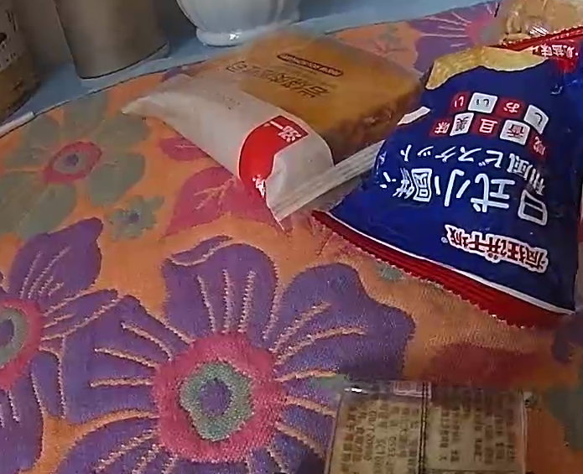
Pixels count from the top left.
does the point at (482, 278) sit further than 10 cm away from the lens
yes

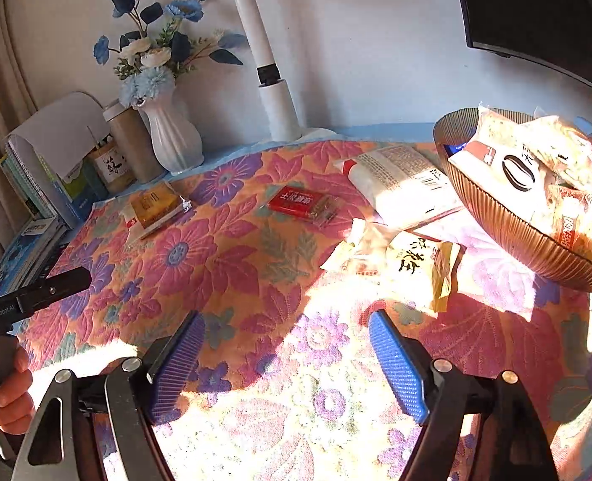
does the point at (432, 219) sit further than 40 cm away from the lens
no

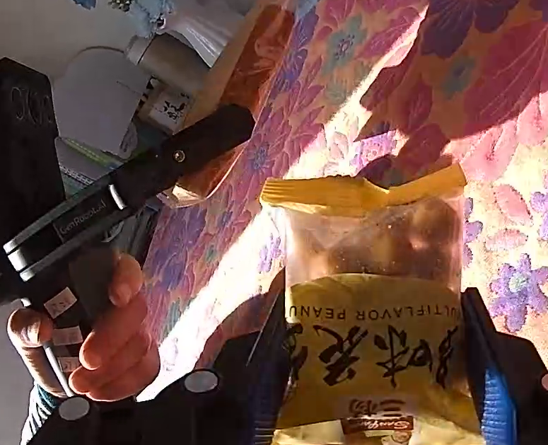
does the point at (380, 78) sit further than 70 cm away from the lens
no

